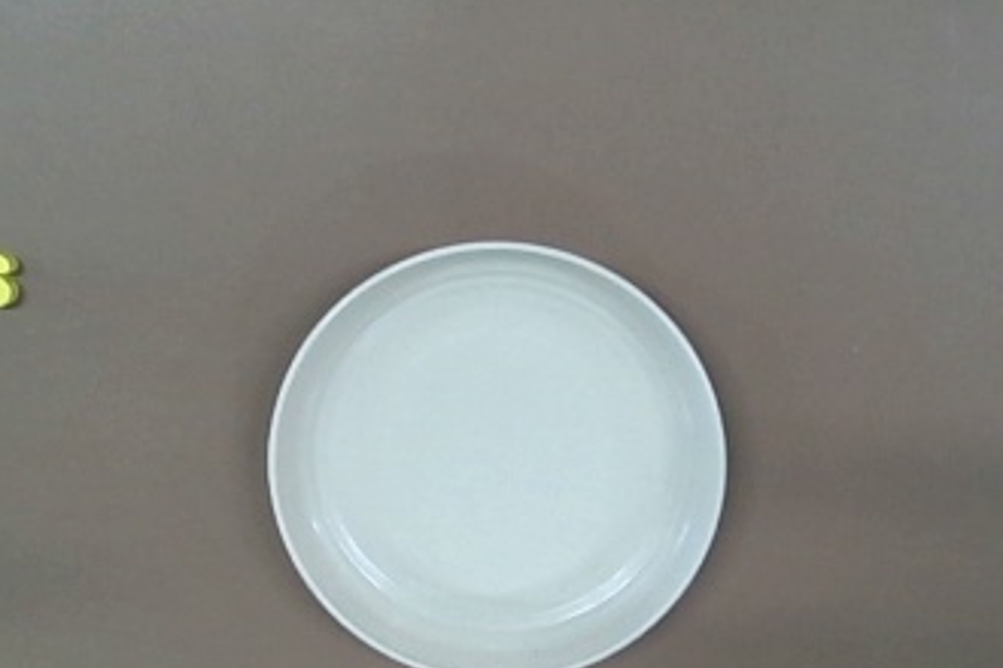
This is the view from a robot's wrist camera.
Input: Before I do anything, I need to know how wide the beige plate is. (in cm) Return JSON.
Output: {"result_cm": 20.0}
